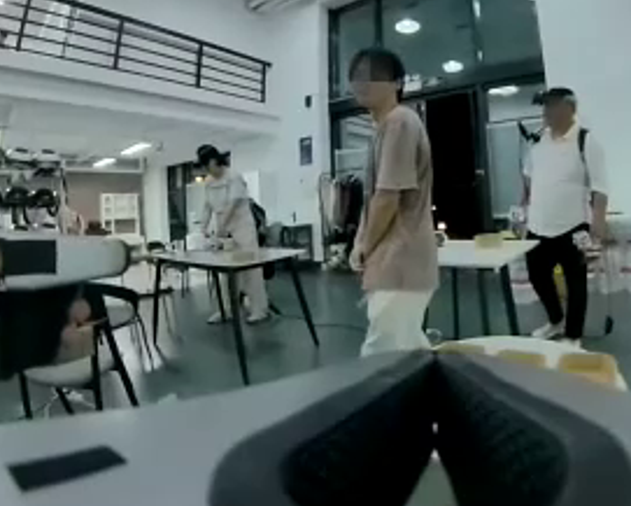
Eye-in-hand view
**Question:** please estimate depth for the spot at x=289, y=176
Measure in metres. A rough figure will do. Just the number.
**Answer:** 5.74

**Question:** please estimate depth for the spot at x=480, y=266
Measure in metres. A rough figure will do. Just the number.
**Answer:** 1.44

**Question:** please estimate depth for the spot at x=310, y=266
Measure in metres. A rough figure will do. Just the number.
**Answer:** 5.69

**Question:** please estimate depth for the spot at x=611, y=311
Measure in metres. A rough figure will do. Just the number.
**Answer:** 2.18

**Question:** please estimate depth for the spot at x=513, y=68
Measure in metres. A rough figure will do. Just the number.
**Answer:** 3.38

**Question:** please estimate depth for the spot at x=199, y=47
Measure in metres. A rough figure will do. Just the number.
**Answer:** 4.96

